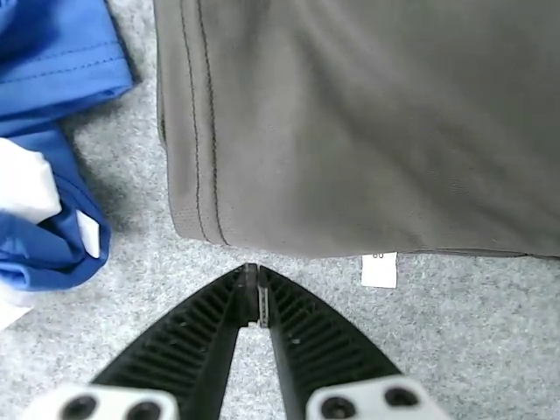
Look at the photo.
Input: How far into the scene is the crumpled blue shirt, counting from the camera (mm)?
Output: 143
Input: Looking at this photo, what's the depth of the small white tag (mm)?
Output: 182
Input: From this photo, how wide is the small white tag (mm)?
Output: 16
